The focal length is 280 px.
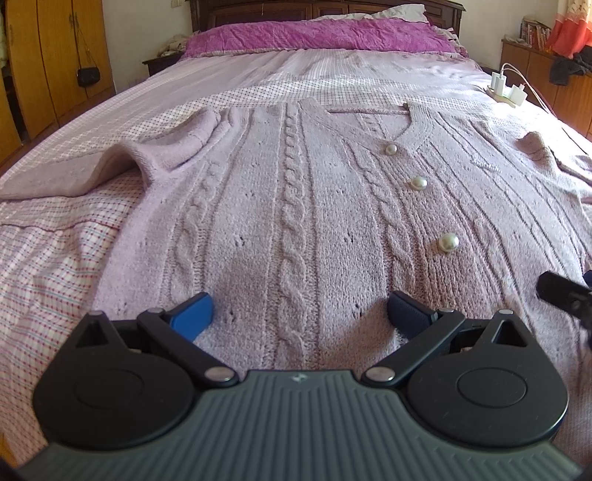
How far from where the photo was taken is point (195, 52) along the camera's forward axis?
1198mm

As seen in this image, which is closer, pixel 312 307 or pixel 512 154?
pixel 312 307

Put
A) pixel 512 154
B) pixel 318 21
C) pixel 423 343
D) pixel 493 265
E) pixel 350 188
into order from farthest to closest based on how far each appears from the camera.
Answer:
pixel 318 21, pixel 512 154, pixel 350 188, pixel 493 265, pixel 423 343

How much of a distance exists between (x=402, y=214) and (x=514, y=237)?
99mm

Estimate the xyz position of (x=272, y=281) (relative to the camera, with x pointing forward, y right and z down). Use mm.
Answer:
(153, -15, 29)

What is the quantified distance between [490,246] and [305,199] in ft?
0.472

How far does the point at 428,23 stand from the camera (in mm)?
1415

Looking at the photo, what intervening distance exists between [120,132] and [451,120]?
51.6cm

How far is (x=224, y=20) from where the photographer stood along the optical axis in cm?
155.9

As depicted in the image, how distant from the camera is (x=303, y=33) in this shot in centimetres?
121.5

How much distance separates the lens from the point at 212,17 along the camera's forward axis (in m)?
1.553

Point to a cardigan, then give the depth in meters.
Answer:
[296, 221], 0.187 meters

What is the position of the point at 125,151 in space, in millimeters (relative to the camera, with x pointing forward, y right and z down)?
(212, -162, -72)

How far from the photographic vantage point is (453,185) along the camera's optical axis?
219 mm

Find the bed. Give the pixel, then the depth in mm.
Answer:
(74, 229), 182 mm

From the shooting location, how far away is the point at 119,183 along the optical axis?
0.772 ft

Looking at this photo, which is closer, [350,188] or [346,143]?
[350,188]

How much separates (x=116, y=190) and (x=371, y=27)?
66.30 inches

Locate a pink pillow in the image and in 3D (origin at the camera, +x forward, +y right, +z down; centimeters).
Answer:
(318,35), at (122.1, 9.6, -104.3)

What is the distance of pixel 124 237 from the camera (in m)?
0.172
